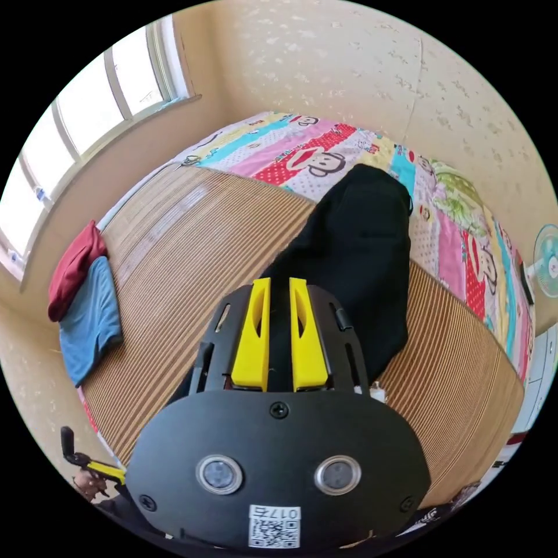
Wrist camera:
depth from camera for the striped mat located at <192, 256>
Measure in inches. Maybe 10.9 inches.
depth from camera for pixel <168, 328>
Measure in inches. Maybe 9.0 inches.
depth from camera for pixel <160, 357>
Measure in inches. Maybe 8.3 inches.
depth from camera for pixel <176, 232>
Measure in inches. Maybe 12.0 inches.
